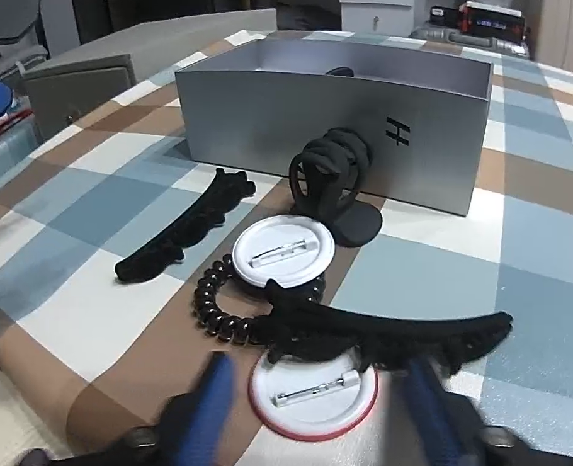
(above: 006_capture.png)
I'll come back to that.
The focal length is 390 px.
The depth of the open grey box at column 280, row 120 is 207 millimeters.
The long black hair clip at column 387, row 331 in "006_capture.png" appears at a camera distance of 120 millimeters.
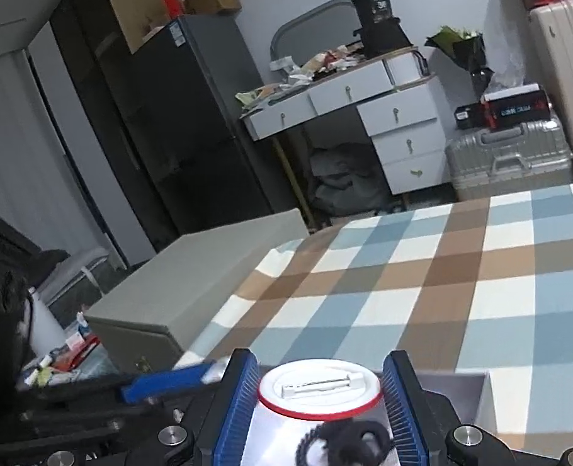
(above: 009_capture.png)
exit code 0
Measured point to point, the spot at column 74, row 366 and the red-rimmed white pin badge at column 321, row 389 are 1009 millimeters apart.
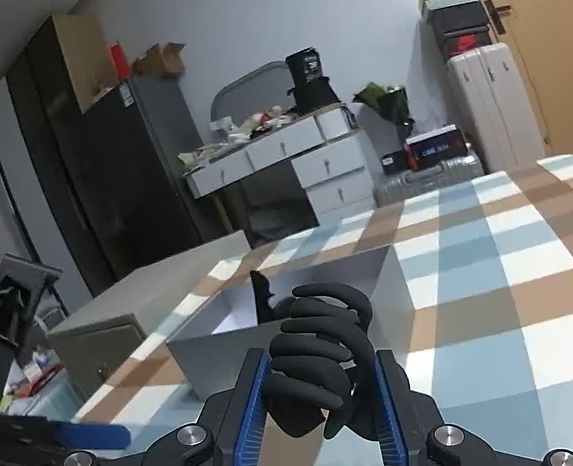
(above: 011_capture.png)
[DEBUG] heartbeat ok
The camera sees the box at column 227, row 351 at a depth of 275 millimeters.
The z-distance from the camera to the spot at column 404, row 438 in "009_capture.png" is 81 millimeters.
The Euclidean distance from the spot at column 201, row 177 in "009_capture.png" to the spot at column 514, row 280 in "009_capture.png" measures 2148 millimeters.
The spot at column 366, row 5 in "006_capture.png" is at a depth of 1502 millimeters.
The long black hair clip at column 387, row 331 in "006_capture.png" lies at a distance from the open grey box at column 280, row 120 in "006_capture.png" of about 132 millimeters.
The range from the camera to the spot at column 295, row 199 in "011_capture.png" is 2294 millimeters.
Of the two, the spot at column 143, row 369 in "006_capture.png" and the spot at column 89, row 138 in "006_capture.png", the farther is the spot at column 89, row 138 in "006_capture.png".
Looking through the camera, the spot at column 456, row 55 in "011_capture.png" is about 1524 millimeters away.
